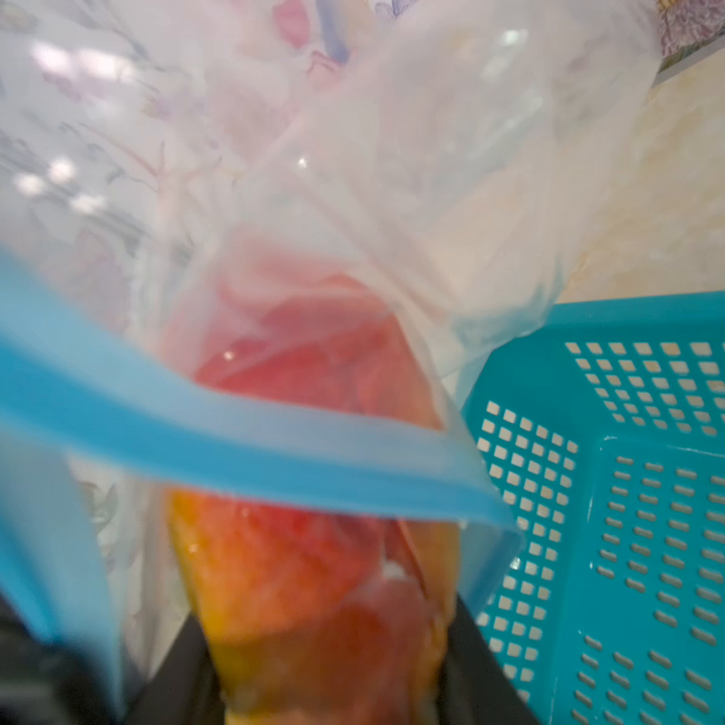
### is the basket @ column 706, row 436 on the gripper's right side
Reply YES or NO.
YES

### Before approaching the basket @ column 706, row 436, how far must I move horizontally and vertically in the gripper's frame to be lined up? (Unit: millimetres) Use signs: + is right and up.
192, -49

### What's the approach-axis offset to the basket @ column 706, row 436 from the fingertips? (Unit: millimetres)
113

